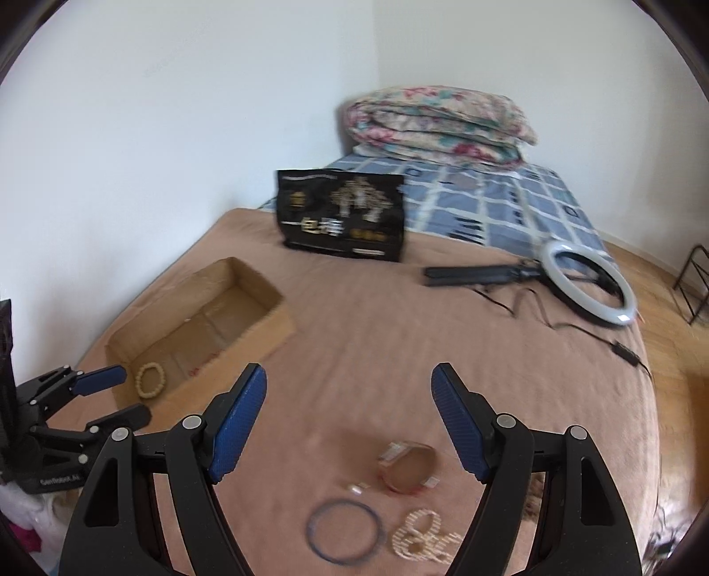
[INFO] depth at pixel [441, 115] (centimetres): 79.4
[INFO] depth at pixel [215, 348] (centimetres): 34.1
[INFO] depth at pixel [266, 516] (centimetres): 18.9
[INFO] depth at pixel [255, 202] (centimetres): 72.7
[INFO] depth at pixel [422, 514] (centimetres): 18.5
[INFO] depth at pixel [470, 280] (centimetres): 40.3
